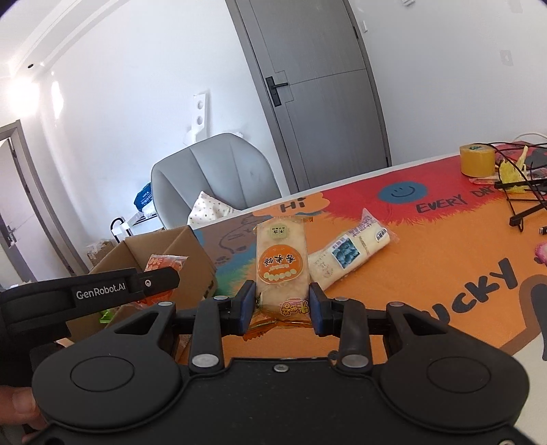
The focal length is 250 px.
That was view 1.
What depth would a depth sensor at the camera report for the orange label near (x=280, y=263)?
0.144 m.

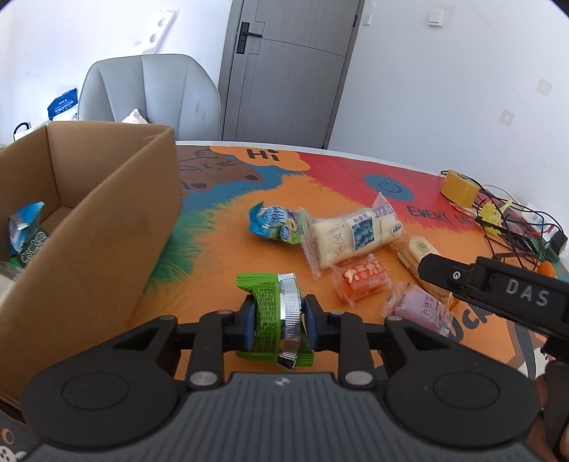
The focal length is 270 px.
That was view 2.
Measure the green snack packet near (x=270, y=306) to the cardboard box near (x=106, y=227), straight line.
0.089 m.

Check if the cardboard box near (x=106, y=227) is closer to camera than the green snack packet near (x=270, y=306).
Yes.

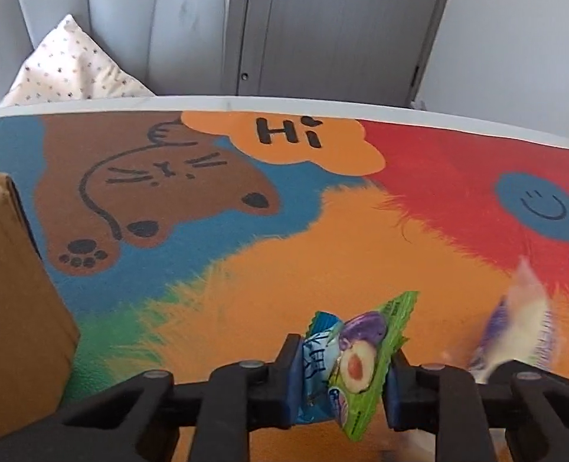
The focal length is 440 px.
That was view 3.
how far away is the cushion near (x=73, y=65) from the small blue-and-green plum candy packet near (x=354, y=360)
0.664 m.

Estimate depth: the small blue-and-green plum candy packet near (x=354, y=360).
0.122 m.

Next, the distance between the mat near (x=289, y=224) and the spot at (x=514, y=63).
1.230 m.

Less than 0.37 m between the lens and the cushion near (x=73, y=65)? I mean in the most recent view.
No.

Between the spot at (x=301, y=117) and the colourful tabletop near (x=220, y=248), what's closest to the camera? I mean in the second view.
The colourful tabletop near (x=220, y=248).

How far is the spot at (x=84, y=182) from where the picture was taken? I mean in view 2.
0.195 m.

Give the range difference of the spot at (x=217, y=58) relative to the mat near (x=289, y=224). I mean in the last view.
0.463 m.

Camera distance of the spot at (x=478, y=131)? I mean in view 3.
0.392 m.

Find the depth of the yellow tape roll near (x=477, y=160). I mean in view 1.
0.359 m.

